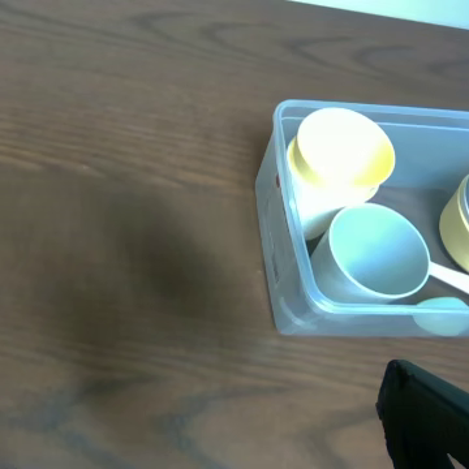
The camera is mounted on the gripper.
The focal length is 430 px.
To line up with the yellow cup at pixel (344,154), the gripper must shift right.
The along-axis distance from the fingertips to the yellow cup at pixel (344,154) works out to 10 inches.
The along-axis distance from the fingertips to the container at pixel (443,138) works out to 13 inches.
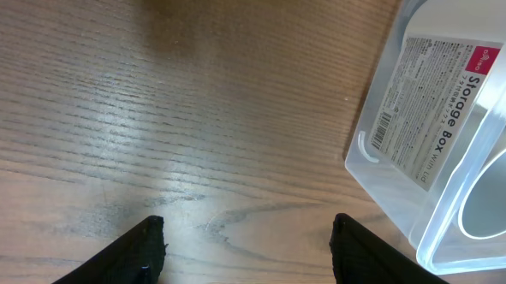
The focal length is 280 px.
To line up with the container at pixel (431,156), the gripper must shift right.
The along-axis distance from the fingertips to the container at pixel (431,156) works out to 2 inches.
